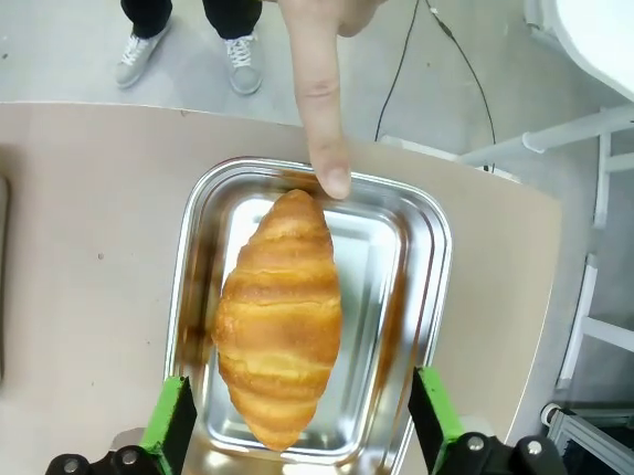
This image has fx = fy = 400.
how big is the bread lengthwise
124 mm

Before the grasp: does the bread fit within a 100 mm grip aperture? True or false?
true

